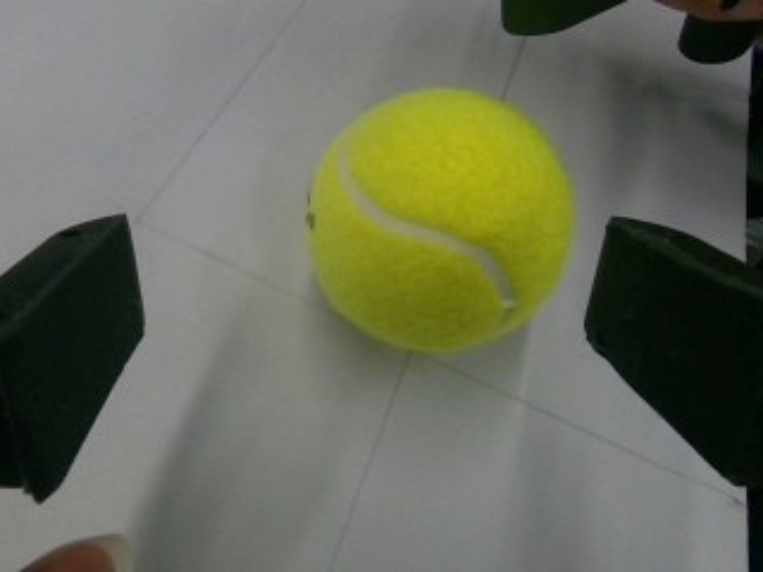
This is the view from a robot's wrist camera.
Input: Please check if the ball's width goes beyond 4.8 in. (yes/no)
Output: no
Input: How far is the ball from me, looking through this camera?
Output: 4.2 in
